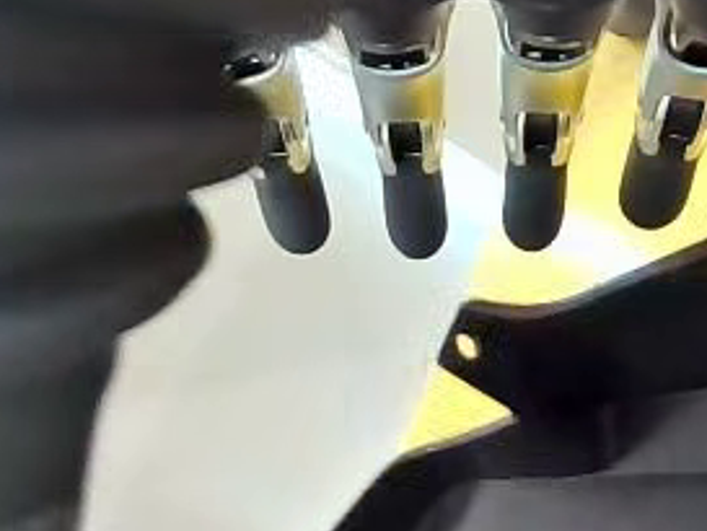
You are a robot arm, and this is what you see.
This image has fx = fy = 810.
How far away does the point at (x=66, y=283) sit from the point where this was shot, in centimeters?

~7.7 cm

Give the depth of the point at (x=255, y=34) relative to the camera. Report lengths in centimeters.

~6.8 cm

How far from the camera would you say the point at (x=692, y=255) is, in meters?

~0.168 m

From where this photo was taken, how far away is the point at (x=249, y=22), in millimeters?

~66 mm

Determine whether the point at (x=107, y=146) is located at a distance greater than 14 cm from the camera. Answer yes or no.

No

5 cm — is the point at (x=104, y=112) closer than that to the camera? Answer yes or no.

No

